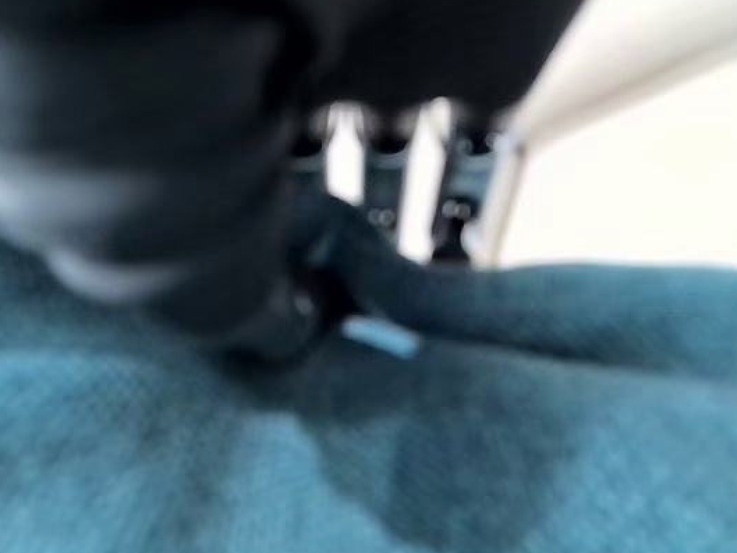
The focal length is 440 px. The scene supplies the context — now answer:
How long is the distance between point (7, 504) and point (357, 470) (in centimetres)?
5.4

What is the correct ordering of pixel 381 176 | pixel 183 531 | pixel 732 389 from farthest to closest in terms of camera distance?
pixel 381 176 > pixel 732 389 > pixel 183 531

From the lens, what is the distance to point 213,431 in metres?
0.08

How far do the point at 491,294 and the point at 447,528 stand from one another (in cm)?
4.9

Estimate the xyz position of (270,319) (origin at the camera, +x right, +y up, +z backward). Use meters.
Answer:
(-0.018, -0.008, -0.078)

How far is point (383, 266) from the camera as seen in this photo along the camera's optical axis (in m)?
0.10

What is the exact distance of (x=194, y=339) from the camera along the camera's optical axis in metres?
0.07

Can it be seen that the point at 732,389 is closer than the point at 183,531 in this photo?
No

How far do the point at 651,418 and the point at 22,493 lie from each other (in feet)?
0.34

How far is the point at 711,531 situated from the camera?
0.07 metres

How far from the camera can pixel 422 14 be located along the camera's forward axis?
0.229 feet

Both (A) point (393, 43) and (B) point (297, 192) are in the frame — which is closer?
(A) point (393, 43)

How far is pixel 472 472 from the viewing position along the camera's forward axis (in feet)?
0.25

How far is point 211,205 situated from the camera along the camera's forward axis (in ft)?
0.18

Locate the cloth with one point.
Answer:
[514, 506]

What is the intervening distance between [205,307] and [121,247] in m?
0.02

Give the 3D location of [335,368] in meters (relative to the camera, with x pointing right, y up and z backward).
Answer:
(-0.007, -0.020, -0.092)

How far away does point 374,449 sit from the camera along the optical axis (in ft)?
0.26
